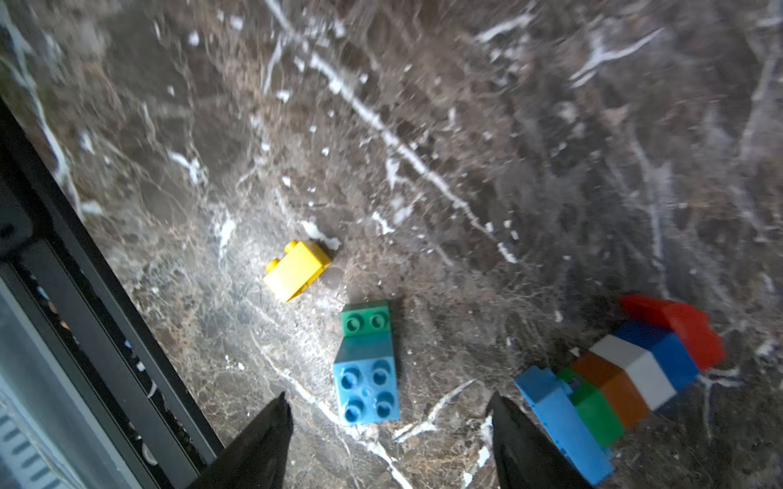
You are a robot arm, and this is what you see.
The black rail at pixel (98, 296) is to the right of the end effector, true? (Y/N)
N

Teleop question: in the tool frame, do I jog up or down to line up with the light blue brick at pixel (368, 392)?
Down

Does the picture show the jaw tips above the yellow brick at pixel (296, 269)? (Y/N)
N

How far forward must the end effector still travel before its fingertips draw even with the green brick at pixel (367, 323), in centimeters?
7.7 cm

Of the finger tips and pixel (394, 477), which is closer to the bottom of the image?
Pixel (394, 477)

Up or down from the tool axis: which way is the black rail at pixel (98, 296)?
Down

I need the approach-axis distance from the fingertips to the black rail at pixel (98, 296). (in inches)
3.8 in

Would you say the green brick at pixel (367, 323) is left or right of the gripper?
Left

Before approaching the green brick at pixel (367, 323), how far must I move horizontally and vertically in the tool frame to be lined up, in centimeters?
1.5 cm left; 3.1 cm down

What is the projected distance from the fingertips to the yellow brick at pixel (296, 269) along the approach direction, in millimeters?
80 mm

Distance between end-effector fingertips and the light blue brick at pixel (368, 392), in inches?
2.0 in

